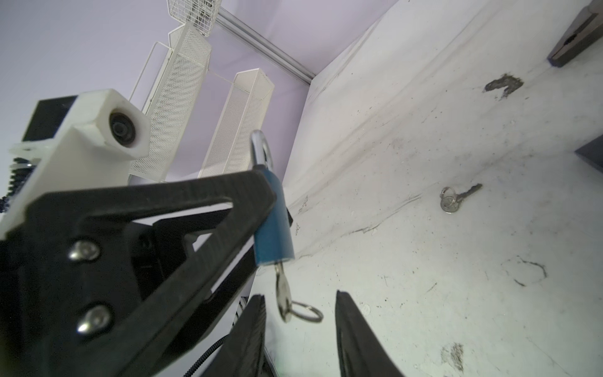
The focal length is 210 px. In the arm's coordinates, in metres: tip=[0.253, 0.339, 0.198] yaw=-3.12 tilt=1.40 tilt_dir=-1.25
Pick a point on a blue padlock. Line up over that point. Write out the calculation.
Blue padlock: at (274, 234)
Going straight down, the gripper lands at: (295, 303)
Offset right in the picture ≈ 0.023 m, ignoring height (the point only appears left of the landing spot because of the viewpoint)
Offset up in the picture ≈ 0.014 m
Picture right, in the arm's axes = (cos(yaw), sin(yaw)) = (cos(-3.12), sin(-3.12)) = (-1.000, -0.022)
Picture up, in the arm's axes = (-sin(yaw), cos(yaw)) = (0.022, -1.000)
Move = offset right × picture right + offset up × picture up = 0.023 × (-1.000, -0.022) + 0.014 × (0.022, -1.000) = (-0.023, -0.015) m
Goal = tip + move = (0.253, 0.339) + (-0.023, -0.015) = (0.230, 0.324) m
Distance to move = √((-0.023)² + (-0.015)²) = 0.027 m
Lined up before the move (within 0.02 m)? 0.027 ≥ 0.02, so no
